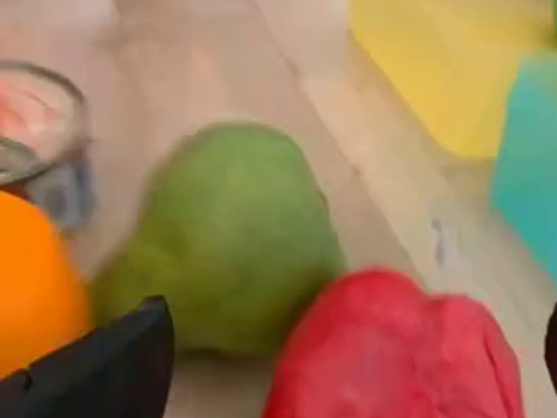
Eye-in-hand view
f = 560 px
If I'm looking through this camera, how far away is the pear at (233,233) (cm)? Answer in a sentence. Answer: The camera is separated from the pear at (233,233) by 16.7 centimeters.
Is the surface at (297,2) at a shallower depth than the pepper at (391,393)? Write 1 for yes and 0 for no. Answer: 0
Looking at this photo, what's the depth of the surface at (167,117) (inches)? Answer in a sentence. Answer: Along the camera's viewing axis, the surface at (167,117) is 12.1 inches out.
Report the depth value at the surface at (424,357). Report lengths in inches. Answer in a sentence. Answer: The z-distance from the camera to the surface at (424,357) is 5.4 inches.
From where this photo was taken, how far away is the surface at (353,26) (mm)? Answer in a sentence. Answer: The z-distance from the camera to the surface at (353,26) is 394 millimeters.
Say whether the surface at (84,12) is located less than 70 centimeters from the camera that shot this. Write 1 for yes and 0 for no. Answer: 1
